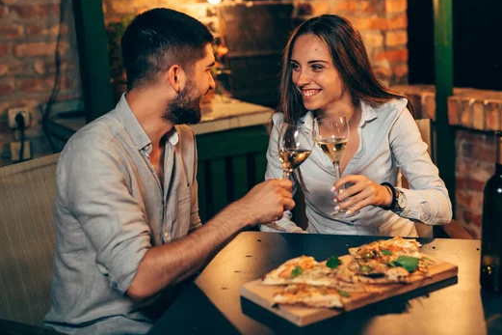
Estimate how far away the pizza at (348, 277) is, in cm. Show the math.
Edges: (274, 294), (434, 263)
Actual span ≈ 36.4 cm
Apparent span = √((434 - 274)² + (294 - 263)²) = 163 px
Focal length ≈ 680 px
Distance from the camera = focal length × actual span / apparent span = 680 × 36.4 / 163 = 151.9 cm
